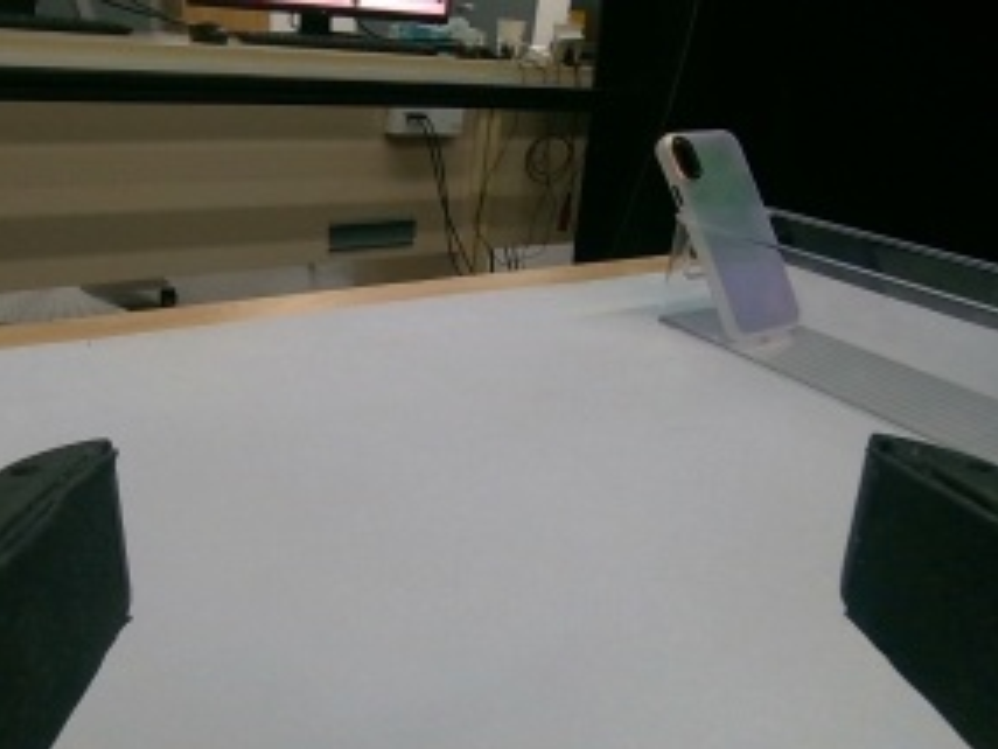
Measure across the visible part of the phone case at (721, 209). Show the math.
Physical size ≈ 14.6 cm
Edge pixels: (692, 135), (770, 334)
Size in the image = √((770 - 692)² + (334 - 135)²) = 214 px
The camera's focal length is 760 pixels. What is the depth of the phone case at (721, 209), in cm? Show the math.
Distance = focal length · physical size / size in the image = 760 · 14.6 / 214 = 51.9 cm
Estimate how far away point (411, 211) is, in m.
1.668
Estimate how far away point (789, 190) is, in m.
1.185
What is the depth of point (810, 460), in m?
0.359
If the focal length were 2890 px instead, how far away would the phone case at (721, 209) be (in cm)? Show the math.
Distance = focal length · physical size / size in the image = 2890 · 14.6 / 214 = 197.2 cm
